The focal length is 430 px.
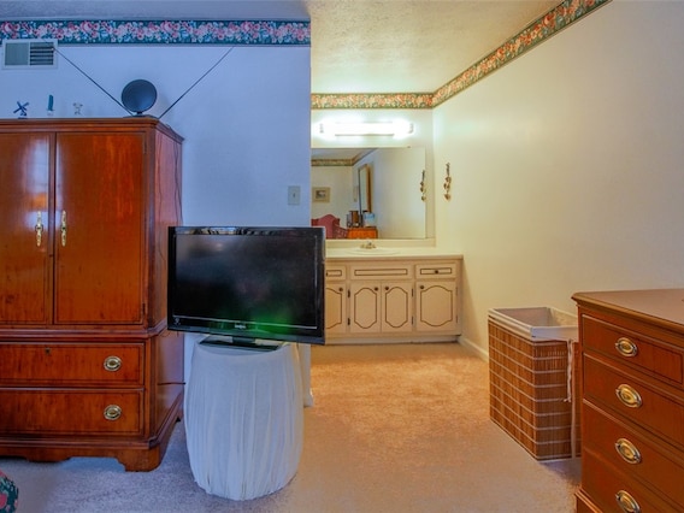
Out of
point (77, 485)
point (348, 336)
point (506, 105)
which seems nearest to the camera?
point (77, 485)

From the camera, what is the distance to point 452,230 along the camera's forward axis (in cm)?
404

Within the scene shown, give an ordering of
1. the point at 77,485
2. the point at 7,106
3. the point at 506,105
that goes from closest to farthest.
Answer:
the point at 77,485, the point at 7,106, the point at 506,105

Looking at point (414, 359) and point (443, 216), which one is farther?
point (443, 216)

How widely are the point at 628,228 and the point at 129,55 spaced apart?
2835 millimetres

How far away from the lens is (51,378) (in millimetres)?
1923

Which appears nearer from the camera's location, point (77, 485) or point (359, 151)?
point (77, 485)

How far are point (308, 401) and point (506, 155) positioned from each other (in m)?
2.16

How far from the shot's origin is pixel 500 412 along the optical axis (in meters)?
2.38

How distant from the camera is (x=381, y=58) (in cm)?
323

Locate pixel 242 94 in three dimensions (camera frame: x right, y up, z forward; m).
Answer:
(-0.59, 0.97, 2.54)

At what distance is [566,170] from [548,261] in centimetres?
55

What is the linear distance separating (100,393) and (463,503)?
1.64 meters

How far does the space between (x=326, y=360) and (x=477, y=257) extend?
4.90 ft

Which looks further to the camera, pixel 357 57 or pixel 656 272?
pixel 357 57

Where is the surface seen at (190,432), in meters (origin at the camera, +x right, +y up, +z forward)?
(-0.64, -0.74, 1.78)

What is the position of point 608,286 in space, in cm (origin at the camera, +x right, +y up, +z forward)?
(133, -15, 220)

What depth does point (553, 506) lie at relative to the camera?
173 cm

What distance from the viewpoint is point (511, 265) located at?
3086 mm

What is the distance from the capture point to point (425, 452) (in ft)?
6.94

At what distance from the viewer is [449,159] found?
3996 millimetres

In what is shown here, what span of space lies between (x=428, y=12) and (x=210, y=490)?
2729mm

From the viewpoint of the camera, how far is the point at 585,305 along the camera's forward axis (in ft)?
5.24
